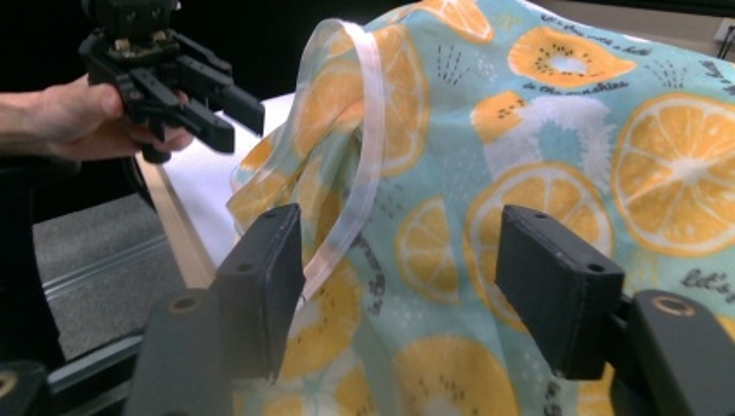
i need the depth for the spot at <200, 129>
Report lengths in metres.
The spot at <200, 129> sits about 0.249 metres away.

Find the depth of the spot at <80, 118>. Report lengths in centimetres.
Maybe 28.8 centimetres.

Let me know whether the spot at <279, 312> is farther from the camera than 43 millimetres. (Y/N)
Y.

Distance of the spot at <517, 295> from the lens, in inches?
Depth: 3.5 inches.

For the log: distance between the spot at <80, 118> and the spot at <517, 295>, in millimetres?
That's roughly 337 millimetres.

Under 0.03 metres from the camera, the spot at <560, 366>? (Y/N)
N.

